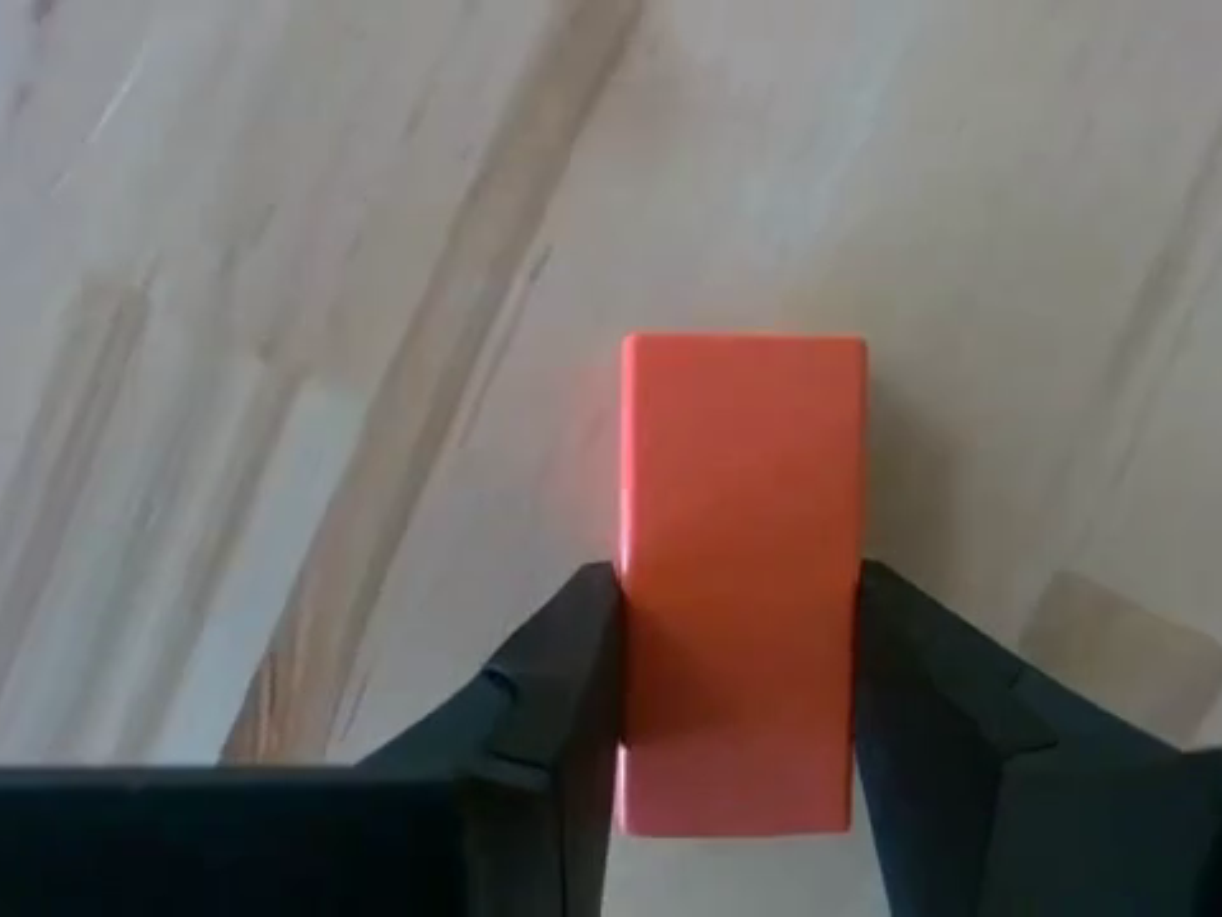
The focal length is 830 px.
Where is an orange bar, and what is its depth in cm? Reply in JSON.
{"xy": [744, 406], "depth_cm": 9.0}
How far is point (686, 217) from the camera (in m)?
0.100
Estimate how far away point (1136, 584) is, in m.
0.107
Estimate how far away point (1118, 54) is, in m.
0.100
